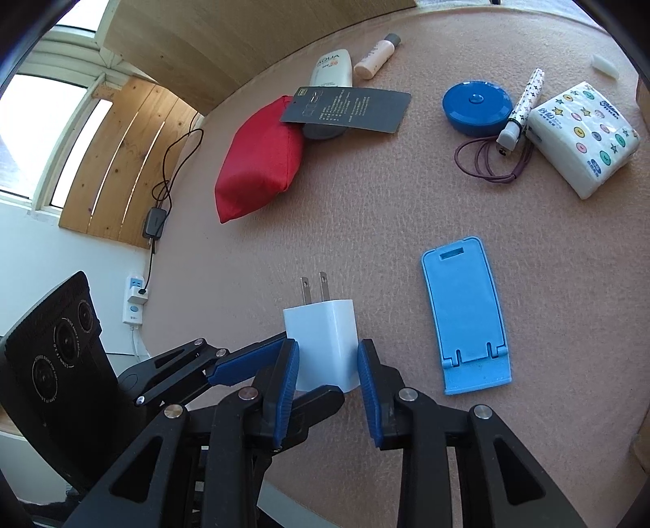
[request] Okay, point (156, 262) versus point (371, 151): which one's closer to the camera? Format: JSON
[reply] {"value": "point (371, 151)"}
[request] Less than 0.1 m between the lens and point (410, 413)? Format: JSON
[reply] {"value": true}
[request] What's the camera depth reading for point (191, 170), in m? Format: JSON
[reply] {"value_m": 0.430}
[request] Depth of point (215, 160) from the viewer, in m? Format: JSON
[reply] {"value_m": 0.356}
